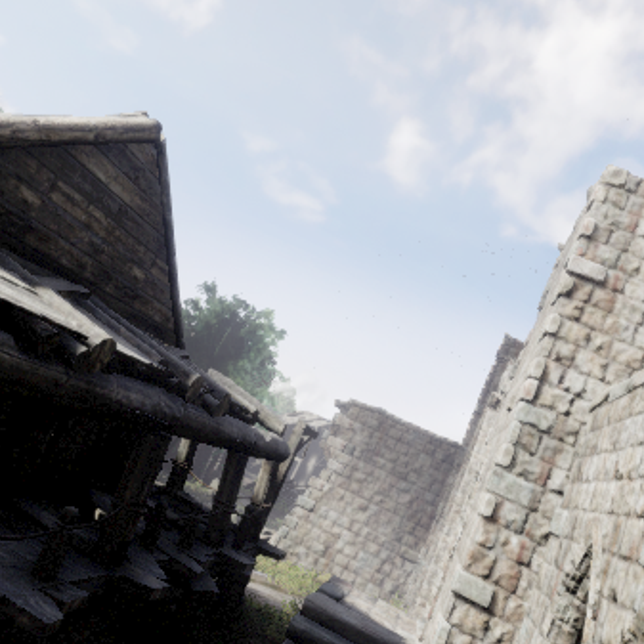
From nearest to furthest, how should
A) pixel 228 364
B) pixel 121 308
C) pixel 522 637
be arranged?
pixel 522 637
pixel 121 308
pixel 228 364

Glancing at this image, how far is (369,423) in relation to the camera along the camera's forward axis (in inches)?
999

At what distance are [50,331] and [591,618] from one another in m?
6.31

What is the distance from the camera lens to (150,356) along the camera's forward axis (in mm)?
9261

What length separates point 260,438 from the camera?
1376 centimetres

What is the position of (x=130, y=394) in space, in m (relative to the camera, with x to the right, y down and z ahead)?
(-2.33, 0.85, 8.19)

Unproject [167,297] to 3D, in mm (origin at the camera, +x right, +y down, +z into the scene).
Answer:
(-3020, -583, 12808)

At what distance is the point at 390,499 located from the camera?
80.2ft

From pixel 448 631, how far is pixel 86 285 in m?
7.98

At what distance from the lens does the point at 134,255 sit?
37.3 ft

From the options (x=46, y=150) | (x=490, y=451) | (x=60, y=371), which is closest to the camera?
(x=60, y=371)

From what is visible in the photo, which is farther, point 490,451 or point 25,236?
point 490,451

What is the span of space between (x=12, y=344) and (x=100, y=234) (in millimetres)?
4543

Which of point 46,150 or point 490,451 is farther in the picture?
point 490,451

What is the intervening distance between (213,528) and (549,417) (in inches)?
273

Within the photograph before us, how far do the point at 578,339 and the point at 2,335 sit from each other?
883cm

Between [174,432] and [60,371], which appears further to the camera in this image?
[174,432]

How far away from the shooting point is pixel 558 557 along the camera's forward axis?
8.95m

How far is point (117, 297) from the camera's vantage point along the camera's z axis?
11.4m

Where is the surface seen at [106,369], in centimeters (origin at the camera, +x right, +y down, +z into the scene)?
(-252, 51, 781)

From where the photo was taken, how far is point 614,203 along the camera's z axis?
440 inches

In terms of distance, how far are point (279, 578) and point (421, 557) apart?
5.15 m

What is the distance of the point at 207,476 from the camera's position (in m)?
47.1
